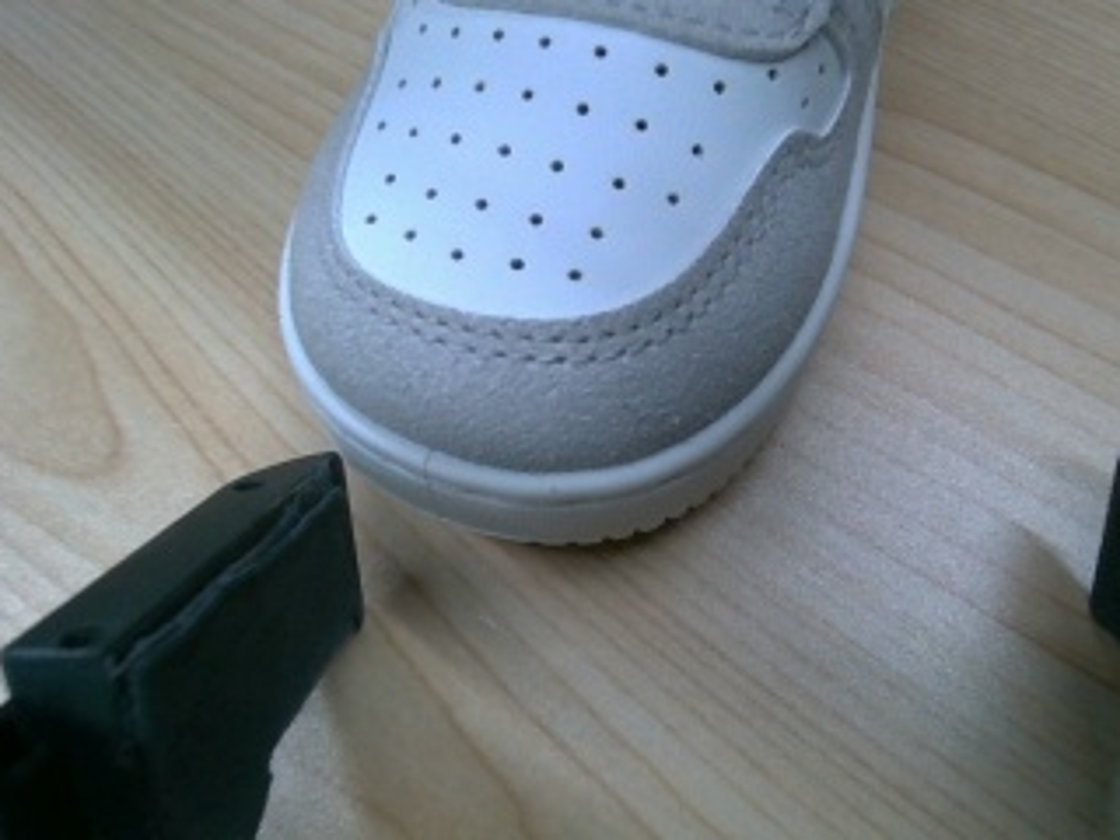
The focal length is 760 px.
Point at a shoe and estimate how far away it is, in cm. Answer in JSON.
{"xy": [575, 222], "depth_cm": 8.4}
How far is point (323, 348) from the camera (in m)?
0.087
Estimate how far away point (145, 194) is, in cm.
13.4
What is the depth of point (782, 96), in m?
0.092
